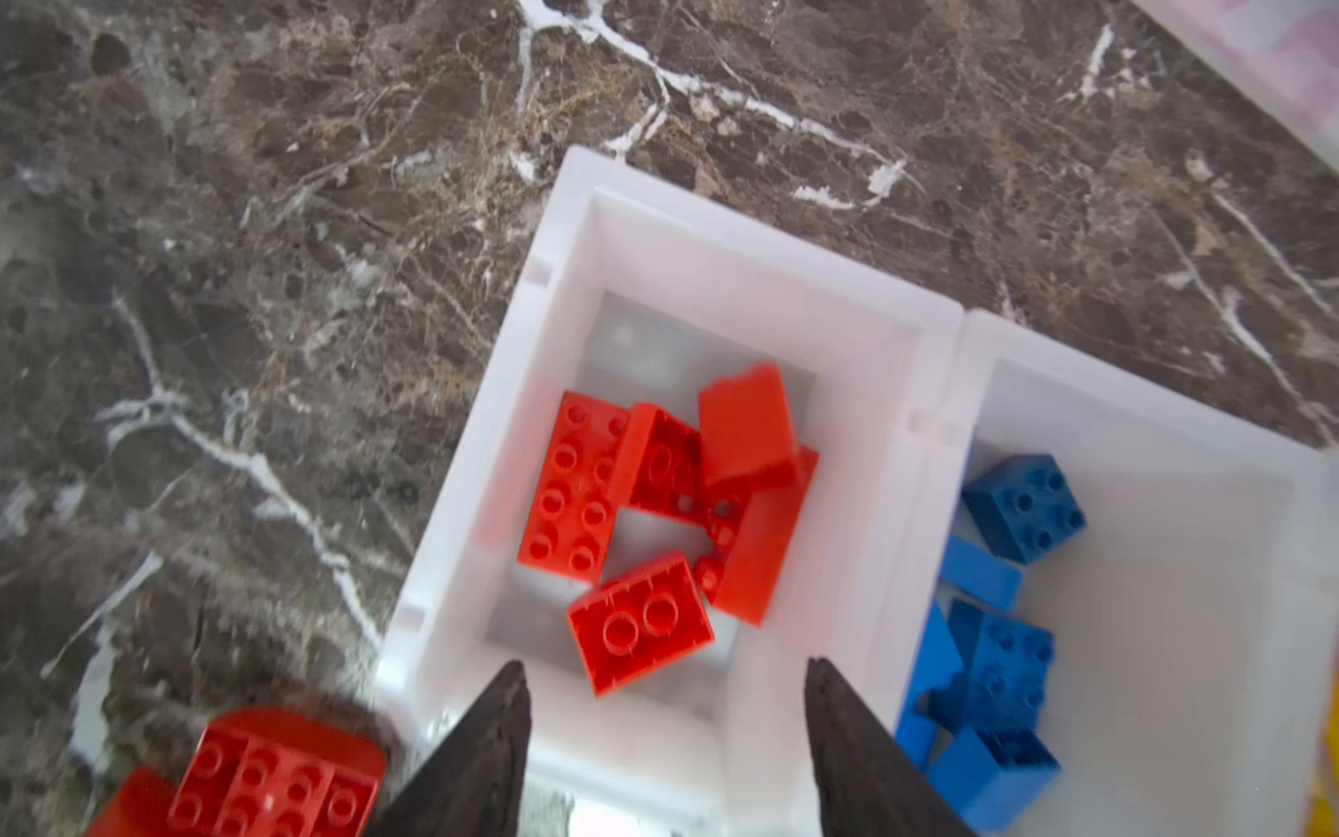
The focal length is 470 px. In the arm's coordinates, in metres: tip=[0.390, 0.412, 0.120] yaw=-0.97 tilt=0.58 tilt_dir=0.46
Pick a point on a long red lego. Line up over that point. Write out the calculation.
Long red lego: at (639, 623)
Where the gripper would land: (645, 587)
Error right in the picture ≈ -0.002 m
Error up in the picture ≈ -0.012 m
Picture right, in the arm's axes = (cos(yaw), sin(yaw)) = (cos(-0.97), sin(-0.97)) = (0.565, -0.825)
Picture up, in the arm's axes = (-sin(yaw), cos(yaw)) = (0.825, 0.565)
Move = error right × picture right + error up × picture up = -0.002 × (0.565, -0.825) + (-0.012) × (0.825, 0.565) = (-0.011, -0.005) m
Goal = tip + move = (0.390, 0.412) + (-0.011, -0.005) = (0.379, 0.407) m
Length of the move = √((-0.011)² + (-0.005)²) = 0.012 m
Lined up to begin with (within 0.02 m)? 0.012 < 0.02, so yes
